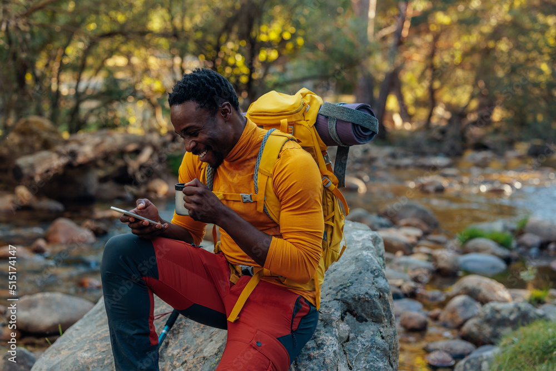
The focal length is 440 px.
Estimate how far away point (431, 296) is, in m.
5.219
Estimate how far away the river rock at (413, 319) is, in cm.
434.4
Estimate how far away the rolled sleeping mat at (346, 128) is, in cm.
216.6
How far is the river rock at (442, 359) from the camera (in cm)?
375.8
